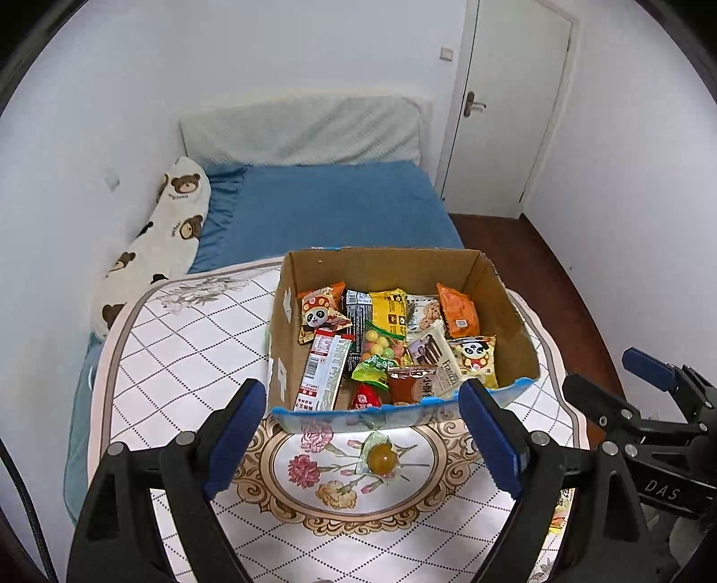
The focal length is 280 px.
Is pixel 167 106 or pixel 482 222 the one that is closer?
pixel 167 106

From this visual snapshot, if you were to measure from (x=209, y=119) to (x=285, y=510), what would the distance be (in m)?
1.731

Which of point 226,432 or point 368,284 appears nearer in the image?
point 226,432

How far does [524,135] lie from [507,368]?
5.843ft

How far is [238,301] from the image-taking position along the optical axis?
0.433 meters

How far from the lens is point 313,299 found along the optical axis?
414mm

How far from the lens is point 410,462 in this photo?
32.0 centimetres

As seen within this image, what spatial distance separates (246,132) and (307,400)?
1.518 m

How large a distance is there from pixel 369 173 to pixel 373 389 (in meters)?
1.332

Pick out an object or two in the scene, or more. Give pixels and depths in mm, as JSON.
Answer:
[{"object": "snack packets", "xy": [390, 341], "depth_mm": 361}, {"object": "desk", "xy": [179, 359], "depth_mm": 342}, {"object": "wrapped candy", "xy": [382, 456], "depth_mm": 306}, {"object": "box", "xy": [511, 314], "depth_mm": 367}]

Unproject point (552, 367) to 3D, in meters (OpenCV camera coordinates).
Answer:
(0.371, 0.127, 0.420)

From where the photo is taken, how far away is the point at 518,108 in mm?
1194

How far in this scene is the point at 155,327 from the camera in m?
0.365

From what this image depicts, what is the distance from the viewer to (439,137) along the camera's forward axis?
142.7 centimetres

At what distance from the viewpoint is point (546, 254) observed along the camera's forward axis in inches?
67.26

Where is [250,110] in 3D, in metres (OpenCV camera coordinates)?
(-0.591, -1.041, 1.165)

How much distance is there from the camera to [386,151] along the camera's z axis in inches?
57.35

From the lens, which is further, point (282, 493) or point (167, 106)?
point (167, 106)
